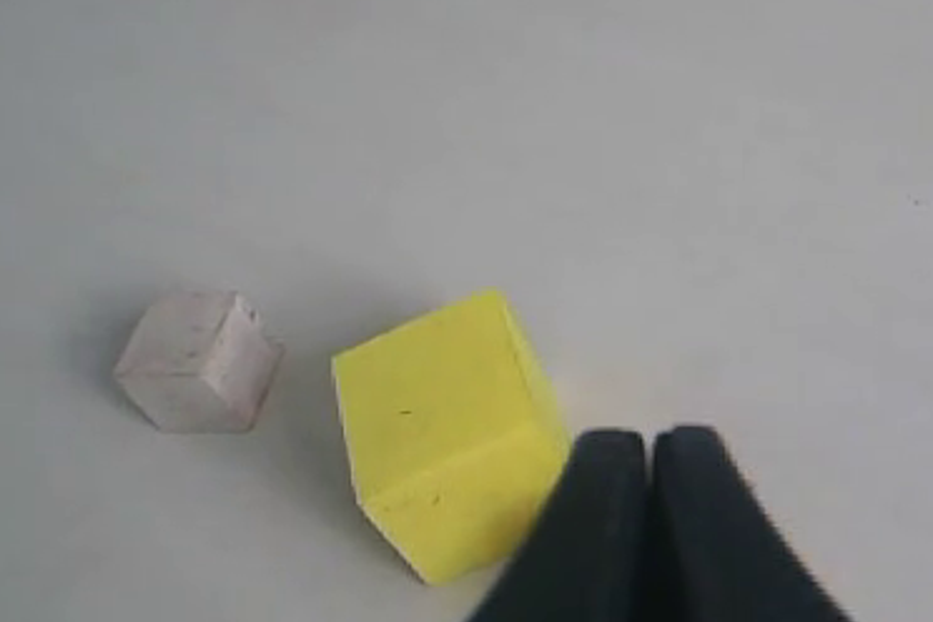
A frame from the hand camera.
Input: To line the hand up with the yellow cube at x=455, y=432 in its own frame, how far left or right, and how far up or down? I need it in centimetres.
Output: Left: 5.4 cm and down: 13.3 cm
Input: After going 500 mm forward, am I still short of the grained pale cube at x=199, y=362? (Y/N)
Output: N
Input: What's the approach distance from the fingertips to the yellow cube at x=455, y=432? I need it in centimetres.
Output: Around 23.0 cm
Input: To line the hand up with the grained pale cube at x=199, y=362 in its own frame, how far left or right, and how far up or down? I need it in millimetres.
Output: Left: 161 mm and down: 154 mm
